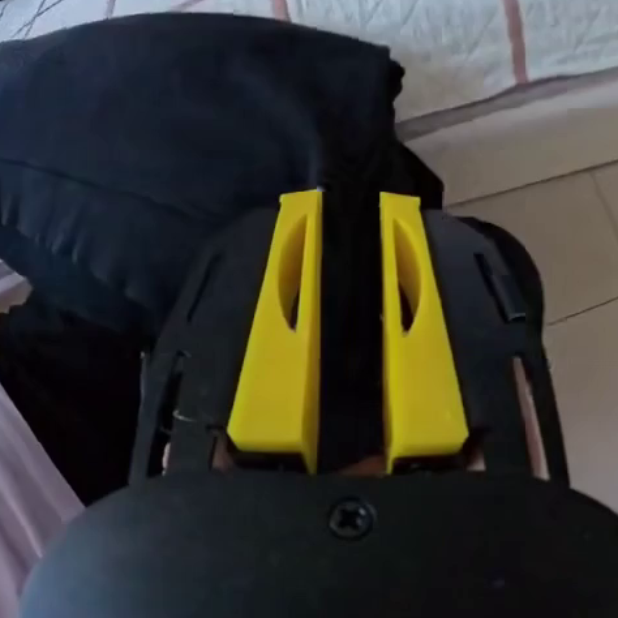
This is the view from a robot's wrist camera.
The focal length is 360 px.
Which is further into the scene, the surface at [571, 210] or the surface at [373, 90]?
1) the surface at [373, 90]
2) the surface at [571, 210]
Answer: 2)
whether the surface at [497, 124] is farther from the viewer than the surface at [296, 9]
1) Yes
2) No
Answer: 1)
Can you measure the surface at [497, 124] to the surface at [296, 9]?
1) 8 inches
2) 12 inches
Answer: 1)
